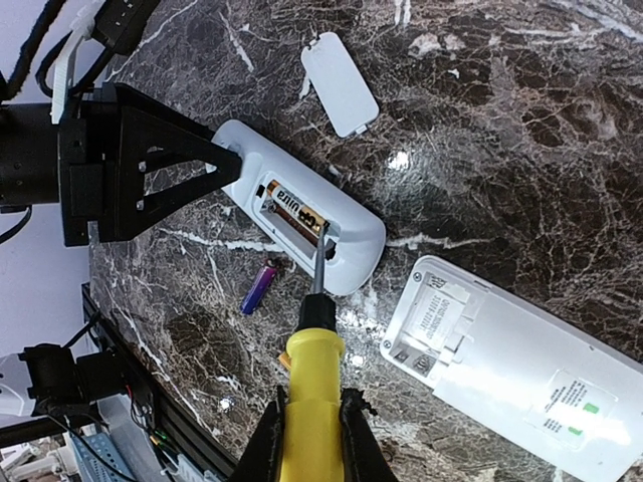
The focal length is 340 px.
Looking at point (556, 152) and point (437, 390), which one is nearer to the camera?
point (556, 152)

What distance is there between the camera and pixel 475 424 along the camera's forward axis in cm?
14.0

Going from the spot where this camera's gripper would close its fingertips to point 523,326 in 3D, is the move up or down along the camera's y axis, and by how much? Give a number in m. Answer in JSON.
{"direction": "up", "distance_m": 0.019}

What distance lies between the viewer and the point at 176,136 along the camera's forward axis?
0.502ft

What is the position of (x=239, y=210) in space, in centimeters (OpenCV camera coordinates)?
(-5.0, -2.1, 23.2)

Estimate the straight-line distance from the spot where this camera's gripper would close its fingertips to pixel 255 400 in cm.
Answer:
16.5

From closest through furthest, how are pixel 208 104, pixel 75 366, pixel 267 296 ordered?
pixel 267 296 → pixel 208 104 → pixel 75 366

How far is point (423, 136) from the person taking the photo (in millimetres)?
150

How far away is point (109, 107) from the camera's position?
13.9 cm

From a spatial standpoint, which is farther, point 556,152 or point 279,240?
point 279,240

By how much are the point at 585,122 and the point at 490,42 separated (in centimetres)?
5.5

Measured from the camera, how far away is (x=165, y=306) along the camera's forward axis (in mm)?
315

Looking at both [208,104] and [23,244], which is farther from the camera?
[23,244]

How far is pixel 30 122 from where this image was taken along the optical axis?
12.5 cm

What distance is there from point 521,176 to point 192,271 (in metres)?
0.248

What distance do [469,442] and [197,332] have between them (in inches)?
8.96

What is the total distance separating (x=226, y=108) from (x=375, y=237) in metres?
0.154

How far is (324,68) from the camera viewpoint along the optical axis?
172mm

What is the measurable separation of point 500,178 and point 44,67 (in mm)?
235

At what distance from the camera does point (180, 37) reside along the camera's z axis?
27.9 centimetres

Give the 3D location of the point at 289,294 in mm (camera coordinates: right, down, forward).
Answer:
(-14, 33, 209)

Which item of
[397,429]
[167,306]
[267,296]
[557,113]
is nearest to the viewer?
[557,113]

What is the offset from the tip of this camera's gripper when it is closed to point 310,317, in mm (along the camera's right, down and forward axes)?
(-1, -27, 18)

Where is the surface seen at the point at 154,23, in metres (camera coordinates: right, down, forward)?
(-0.184, -0.254, 0.317)

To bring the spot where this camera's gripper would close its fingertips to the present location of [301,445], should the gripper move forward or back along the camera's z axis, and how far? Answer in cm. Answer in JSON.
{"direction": "back", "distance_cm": 2.5}

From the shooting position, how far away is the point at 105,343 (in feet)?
1.424

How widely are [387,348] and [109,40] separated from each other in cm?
19.9
